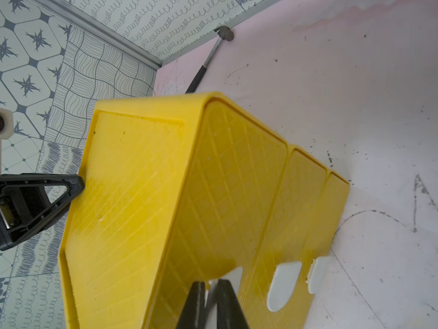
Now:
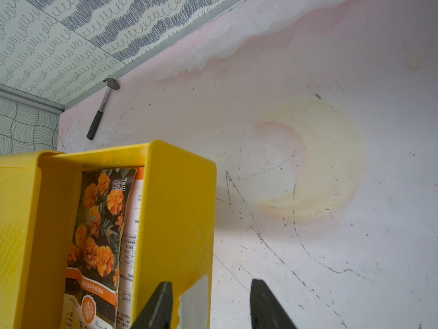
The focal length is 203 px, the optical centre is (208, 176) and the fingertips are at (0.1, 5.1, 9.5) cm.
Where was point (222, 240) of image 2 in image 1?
[383, 280]
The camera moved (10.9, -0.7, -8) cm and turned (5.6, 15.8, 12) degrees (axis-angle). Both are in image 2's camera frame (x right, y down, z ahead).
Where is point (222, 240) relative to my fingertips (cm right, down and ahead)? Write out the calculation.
In image 1: (383, 280)
Lens distortion: small
Corrected for the turn = (383, 280) rotated by (-5.6, -15.8, -12) degrees = (324, 256)
Disparity in x = 324 − 222 = 102 px
Pixels from centre = 324 − 208 = 116 px
Depth = (focal length × move right − pixels from centre × move ahead) ÷ disparity = (203 × 10.9 − 116 × (-8)) ÷ 102 = (2212.7 − (-928)) ÷ 102 = 3140.7 ÷ 102 = 30.8 cm
Right of the camera ≈ 2.1 cm
Down from the camera ≈ 9.1 cm
From the fingertips = (right, down, depth) − fingertips = (2.1, 9.1, 30.8) − (0.1, 5.1, 9.5) = (2.0, 4.0, 21.3) cm
Between the fingers? no
